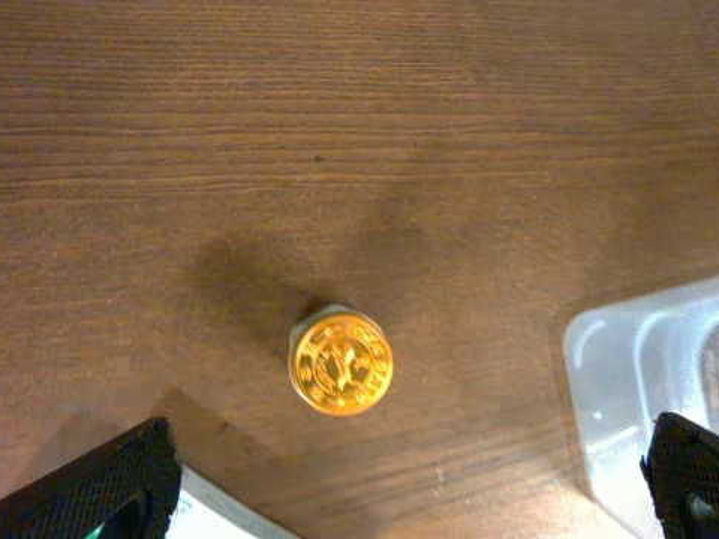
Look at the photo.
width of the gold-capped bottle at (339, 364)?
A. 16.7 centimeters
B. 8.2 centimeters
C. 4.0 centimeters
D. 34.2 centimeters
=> C
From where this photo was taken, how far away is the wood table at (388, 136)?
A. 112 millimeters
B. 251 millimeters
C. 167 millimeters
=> B
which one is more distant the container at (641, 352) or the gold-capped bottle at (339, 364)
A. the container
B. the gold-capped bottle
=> A
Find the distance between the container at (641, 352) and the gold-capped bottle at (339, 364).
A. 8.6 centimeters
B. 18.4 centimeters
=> B
